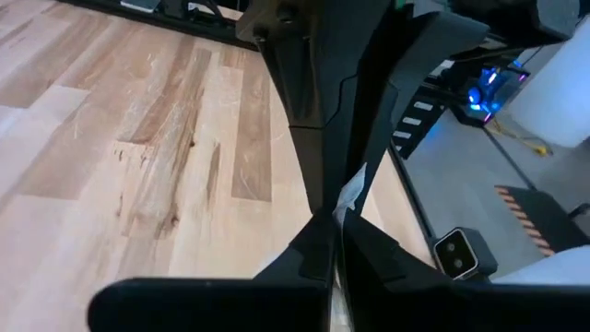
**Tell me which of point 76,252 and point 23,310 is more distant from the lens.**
point 76,252

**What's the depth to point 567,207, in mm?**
2023

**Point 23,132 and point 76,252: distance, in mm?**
153

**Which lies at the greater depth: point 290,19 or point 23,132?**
point 23,132

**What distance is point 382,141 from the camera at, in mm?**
109

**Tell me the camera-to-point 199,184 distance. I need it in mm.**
310

